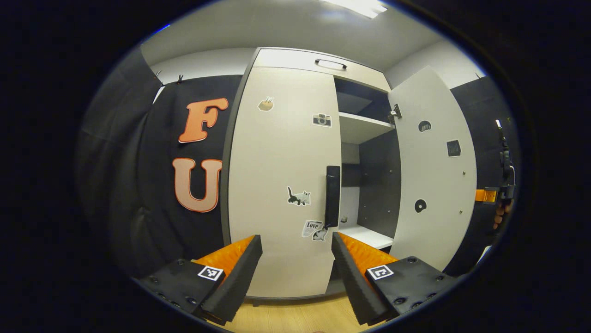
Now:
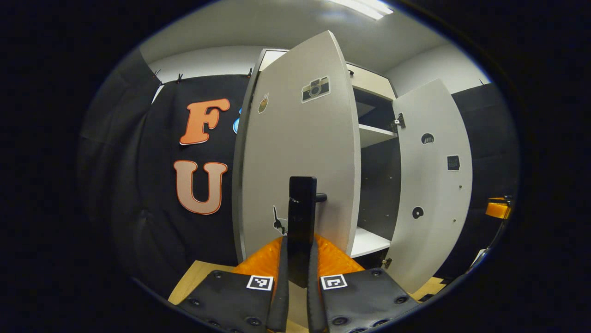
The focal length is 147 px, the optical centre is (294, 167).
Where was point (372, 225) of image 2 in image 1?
[373, 222]
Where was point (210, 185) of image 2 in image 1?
[208, 182]
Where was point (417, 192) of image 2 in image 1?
[418, 184]
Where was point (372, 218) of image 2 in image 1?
[373, 215]
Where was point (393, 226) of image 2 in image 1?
[395, 223]
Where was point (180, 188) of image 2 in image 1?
[178, 185]
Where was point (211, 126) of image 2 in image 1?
[210, 125]
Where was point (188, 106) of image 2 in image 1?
[188, 106]
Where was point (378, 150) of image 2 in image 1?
[378, 143]
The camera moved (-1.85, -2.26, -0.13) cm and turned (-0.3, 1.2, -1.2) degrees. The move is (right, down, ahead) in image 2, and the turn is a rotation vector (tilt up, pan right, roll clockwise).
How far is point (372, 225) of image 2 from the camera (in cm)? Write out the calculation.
Same point in image 1: (373, 222)
Lens distortion: too large to triangulate
Estimated depth ≈ 52.2 cm
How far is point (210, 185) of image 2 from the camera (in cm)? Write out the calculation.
Same point in image 1: (208, 182)
Lens distortion: too large to triangulate
Estimated depth ≈ 65.2 cm
